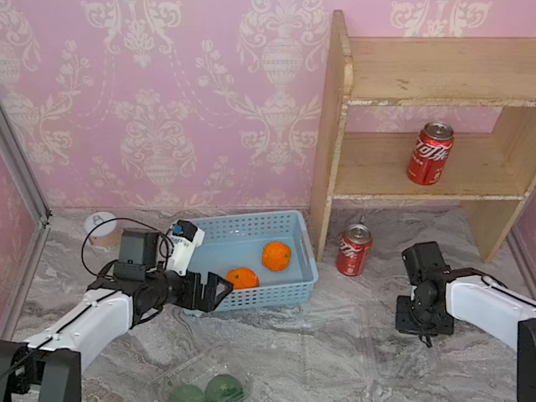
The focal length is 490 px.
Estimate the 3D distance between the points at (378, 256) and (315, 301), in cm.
20.0
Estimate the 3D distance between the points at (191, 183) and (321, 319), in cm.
46.1
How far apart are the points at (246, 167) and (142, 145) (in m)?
0.246
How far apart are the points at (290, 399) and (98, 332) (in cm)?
45.5
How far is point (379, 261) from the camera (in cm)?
112.8
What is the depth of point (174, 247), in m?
0.835
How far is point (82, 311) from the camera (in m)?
0.608
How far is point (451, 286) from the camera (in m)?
0.704
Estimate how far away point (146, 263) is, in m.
0.766
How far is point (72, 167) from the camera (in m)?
1.166
